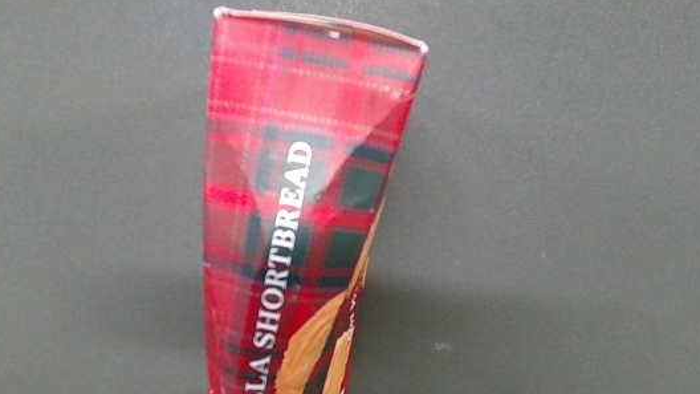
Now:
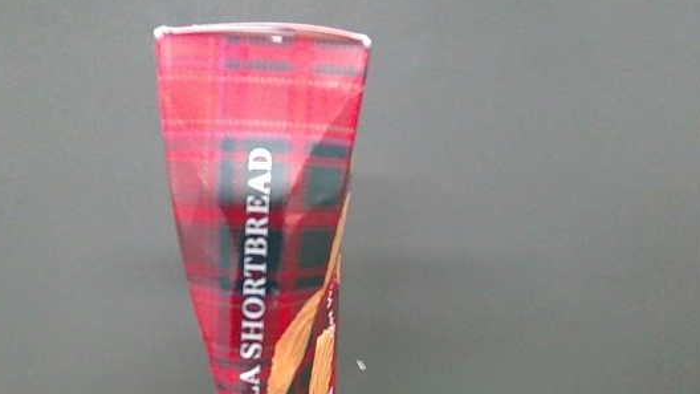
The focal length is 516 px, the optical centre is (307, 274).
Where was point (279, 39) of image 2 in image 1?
moved
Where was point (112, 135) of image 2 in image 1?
[34, 32]
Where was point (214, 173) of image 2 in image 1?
moved
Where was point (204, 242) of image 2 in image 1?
moved
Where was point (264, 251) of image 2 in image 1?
moved
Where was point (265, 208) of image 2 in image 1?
moved
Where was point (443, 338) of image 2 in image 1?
out of view
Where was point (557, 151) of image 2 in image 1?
out of view
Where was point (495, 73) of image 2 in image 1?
out of view
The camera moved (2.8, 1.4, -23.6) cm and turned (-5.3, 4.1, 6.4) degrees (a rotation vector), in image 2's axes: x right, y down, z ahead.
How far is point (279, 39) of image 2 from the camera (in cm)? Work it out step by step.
In image 1: it moved, so can't triangulate
Estimated depth ≈ 8.6 cm
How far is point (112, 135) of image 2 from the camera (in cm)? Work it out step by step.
In image 1: (34, 32)
Lens distortion: small
Without the rotation = (34, 32) rotated by (5.3, -4.1, -6.4) degrees = (-61, -4)
Parallax in x = -61 - 112 = -173 px
Pixels from centre = -61 - 307 = -368 px
Depth = (focal length · move right - pixels from centre · move ahead) / parallax = (516 · 2.8 - (-368) · (-23.6)) / (-173) = (1444.8 - 8684.8) / (-173) = -7240 / (-173) = 41.8 cm
